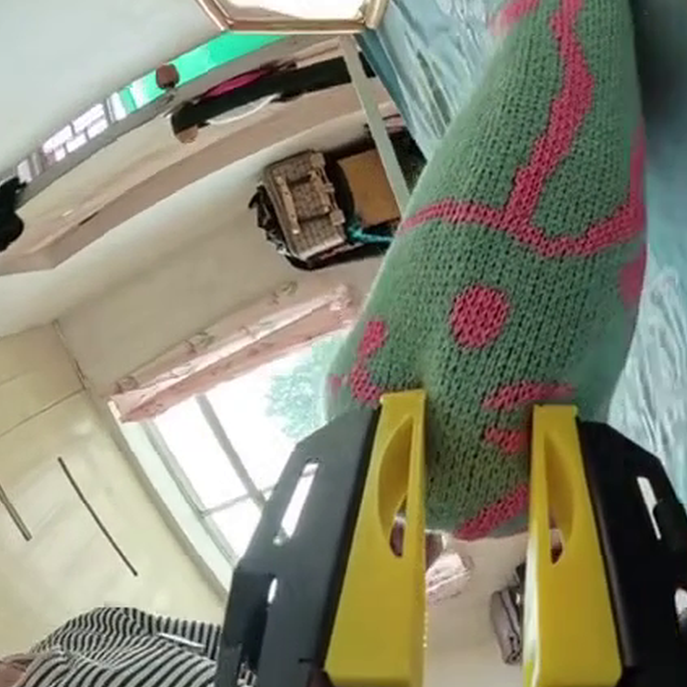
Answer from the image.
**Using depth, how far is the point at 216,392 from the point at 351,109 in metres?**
about 2.64 m

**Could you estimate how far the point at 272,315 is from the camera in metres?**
about 3.50 m

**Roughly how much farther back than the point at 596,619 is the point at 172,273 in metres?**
about 3.49 m

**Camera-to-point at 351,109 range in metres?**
about 2.02 m

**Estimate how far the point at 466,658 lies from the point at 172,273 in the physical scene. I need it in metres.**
about 4.53 m

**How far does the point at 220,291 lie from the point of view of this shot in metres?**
about 3.55 m

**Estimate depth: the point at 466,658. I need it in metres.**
about 3.85 m

